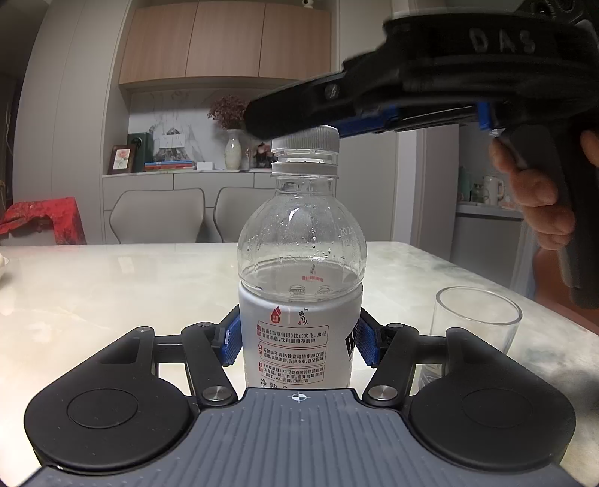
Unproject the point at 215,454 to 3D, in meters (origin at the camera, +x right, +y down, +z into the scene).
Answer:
(-0.016, 0.040, 0.041)

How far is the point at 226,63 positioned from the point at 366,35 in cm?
83.9

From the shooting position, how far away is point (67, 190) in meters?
1.11

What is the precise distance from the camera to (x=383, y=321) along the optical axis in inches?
12.93

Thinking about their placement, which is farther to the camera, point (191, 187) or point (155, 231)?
point (191, 187)

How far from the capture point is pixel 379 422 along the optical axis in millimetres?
51

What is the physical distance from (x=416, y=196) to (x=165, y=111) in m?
1.55

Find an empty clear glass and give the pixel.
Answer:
[477,322]

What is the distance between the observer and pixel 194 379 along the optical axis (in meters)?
0.07

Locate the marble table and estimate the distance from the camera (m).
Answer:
(112,300), 0.328 m

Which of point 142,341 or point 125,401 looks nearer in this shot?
point 125,401

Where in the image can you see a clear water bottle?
[301, 262]

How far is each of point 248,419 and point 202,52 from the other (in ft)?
5.55

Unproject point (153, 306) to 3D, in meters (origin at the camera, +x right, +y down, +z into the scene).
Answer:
(-0.194, 0.078, 0.329)

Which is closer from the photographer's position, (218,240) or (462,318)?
(462,318)

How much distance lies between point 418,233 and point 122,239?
1431 millimetres

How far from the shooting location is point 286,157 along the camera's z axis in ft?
0.37

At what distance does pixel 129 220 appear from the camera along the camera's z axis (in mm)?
1064

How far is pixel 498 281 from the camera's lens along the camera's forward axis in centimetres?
181.7

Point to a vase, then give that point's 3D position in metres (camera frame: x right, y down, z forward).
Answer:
(234, 150), at (-0.365, -0.528, 1.460)

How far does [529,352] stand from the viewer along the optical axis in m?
0.23
